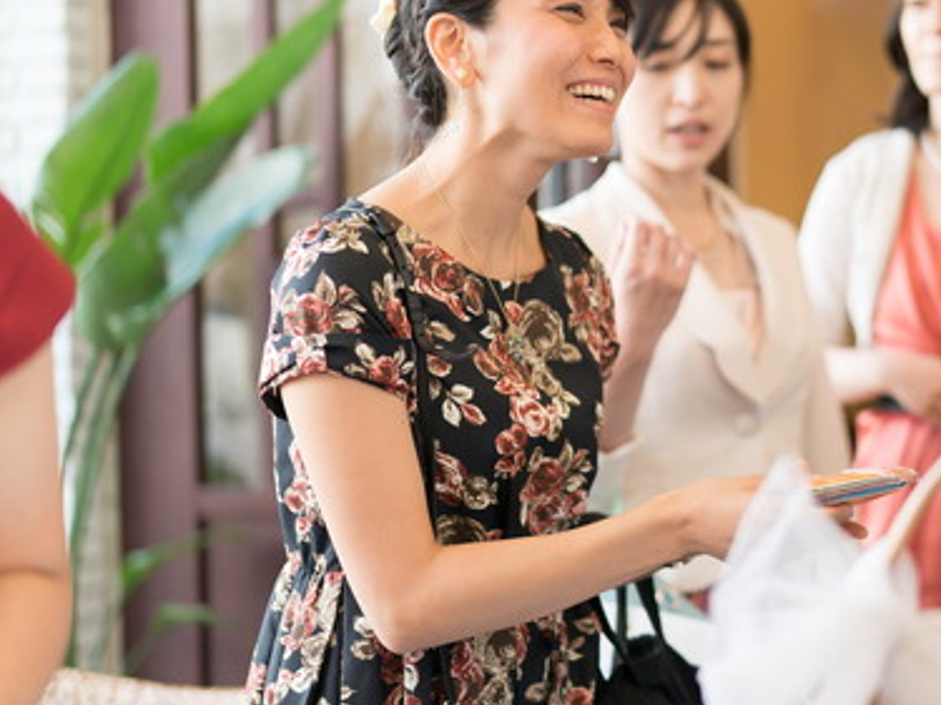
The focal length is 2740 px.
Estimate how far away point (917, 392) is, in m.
3.644
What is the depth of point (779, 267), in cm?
357.5
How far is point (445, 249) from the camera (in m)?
2.660
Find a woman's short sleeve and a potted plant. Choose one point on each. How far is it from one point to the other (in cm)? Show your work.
Woman's short sleeve: at (337, 312), depth ≈ 252.5 cm
Potted plant: at (151, 242), depth ≈ 421.4 cm
Difference across the image ≈ 57.8 cm
Depth difference = 421.4 - 252.5 = 168.9 cm
Total distance = sqrt(difference across the image^2 + depth difference^2) = sqrt(57.8^2 + 168.9^2) = 178.5 cm
